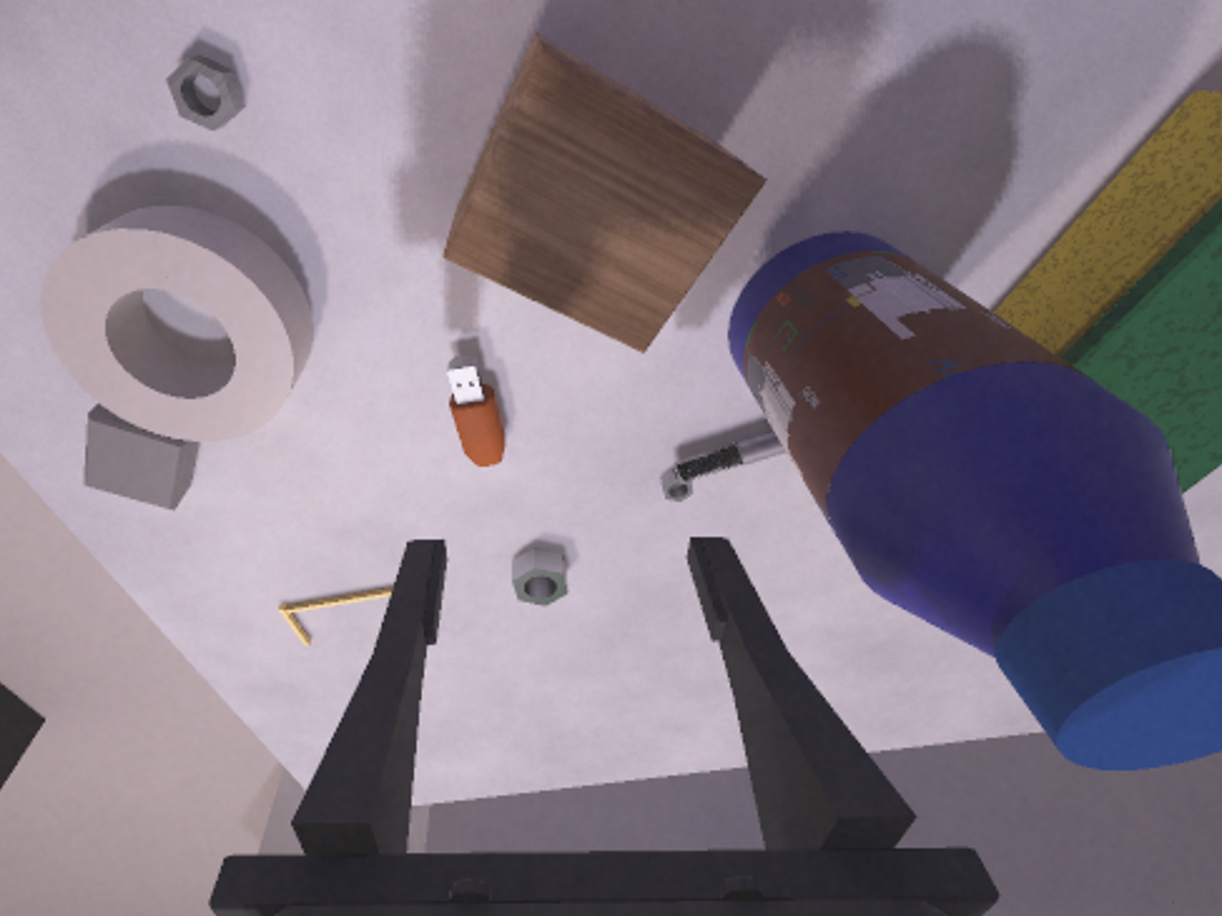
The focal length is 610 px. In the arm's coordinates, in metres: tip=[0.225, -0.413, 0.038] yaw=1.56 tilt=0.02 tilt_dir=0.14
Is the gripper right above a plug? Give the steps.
Plug: pixel (475, 412)
Spot straight below the gripper: (553, 399)
Offset right in the picture ≈ -0.024 m
Offset up in the picture ≈ 0.004 m
Picture right, in the arm's axes = (cos(yaw), sin(yaw)) = (cos(1.56), sin(1.56)) = (0.011, 1.000)
Picture up, in the arm's axes = (-sin(yaw), cos(yaw)) = (-1.000, 0.011)
Move = offset right * picture right + offset up * picture up = -0.024 * (0.011, 1.000) + 0.004 * (-1.000, 0.011) = (-0.004, -0.024) m
Goal = tip + move = (0.225, -0.413) + (-0.004, -0.024) = (0.221, -0.437) m
Length of the move = sqrt((-0.004)^2 + (-0.024)^2) = 0.024 m
Lined up (within 0.02 m)? 0.024 >= 0.02, so no
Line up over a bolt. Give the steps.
Bolt: pixel (731, 455)
Spot straight below the gripper: (553, 399)
Offset right in the picture ≈ 0.056 m
Offset up in the picture ≈ -0.017 m
Picture right, in the arm's axes = (cos(yaw), sin(yaw)) = (cos(1.56), sin(1.56)) = (0.011, 1.000)
Picture up, in the arm's axes = (-sin(yaw), cos(yaw)) = (-1.000, 0.011)
Move = offset right * picture right + offset up * picture up = 0.056 * (0.011, 1.000) + (-0.017) * (-1.000, 0.011) = (0.018, 0.056) m
Goal = tip + move = (0.225, -0.413) + (0.018, 0.056) = (0.243, -0.357) m
Length of the move = sqrt(0.018^2 + 0.056^2) = 0.059 m
Already lined up (within 0.02 m)? 0.059 >= 0.02, so no
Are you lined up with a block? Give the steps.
Block: pixel (595, 199)
Spot straight below the gripper: (553, 399)
Offset right in the picture ≈ 0.005 m
Offset up in the picture ≈ 0.071 m
Picture right, in the arm's axes = (cos(yaw), sin(yaw)) = (cos(1.56), sin(1.56)) = (0.011, 1.000)
Picture up, in the arm's axes = (-sin(yaw), cos(yaw)) = (-1.000, 0.011)
Move = offset right * picture right + offset up * picture up = 0.005 * (0.011, 1.000) + 0.071 * (-1.000, 0.011) = (-0.071, 0.006) m
Goal = tip + move = (0.225, -0.413) + (-0.071, 0.006) = (0.154, -0.407) m
Length of the move = sqrt((-0.071)^2 + 0.006^2) = 0.071 m
Lined up (within 0.02 m)? 0.071 >= 0.02, so no
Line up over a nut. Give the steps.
Nut: pixel (676, 490)
Spot straight below the gripper: (553, 399)
Offset right in the picture ≈ 0.043 m
Offset up in the picture ≈ -0.038 m
Picture right, in the arm's axes = (cos(yaw), sin(yaw)) = (cos(1.56), sin(1.56)) = (0.011, 1.000)
Picture up, in the arm's axes = (-sin(yaw), cos(yaw)) = (-1.000, 0.011)
Move = offset right * picture right + offset up * picture up = 0.043 * (0.011, 1.000) + (-0.038) * (-1.000, 0.011) = (0.038, 0.043) m
Goal = tip + move = (0.225, -0.413) + (0.038, 0.043) = (0.263, -0.370) m
Length of the move = sqrt(0.038^2 + 0.043^2) = 0.057 m
Already lined up (within 0.02 m)? 0.057 >= 0.02, so no
